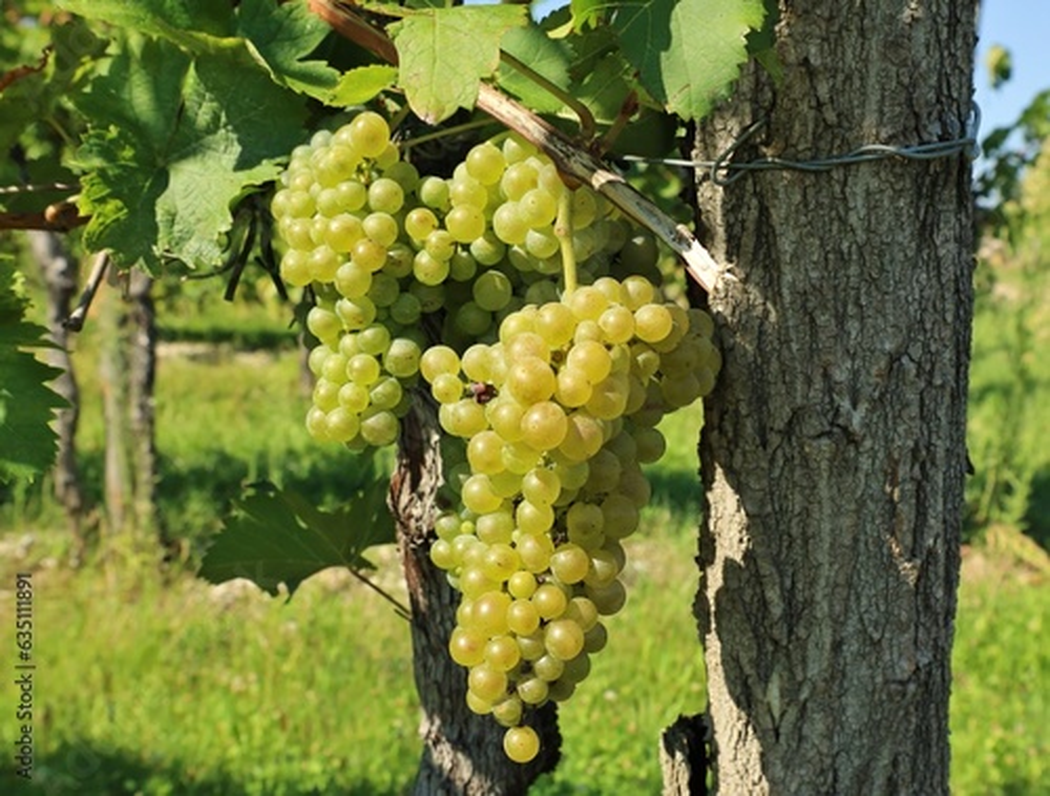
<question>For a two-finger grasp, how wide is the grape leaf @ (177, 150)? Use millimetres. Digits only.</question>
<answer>97</answer>
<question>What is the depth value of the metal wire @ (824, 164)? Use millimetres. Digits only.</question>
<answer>663</answer>
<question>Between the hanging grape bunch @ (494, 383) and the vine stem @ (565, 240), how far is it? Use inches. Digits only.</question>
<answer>2.3</answer>
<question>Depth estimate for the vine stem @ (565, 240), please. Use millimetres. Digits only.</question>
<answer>640</answer>
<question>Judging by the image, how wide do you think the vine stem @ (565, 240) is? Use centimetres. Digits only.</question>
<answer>0.4</answer>
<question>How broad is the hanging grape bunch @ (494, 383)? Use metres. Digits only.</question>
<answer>0.139</answer>
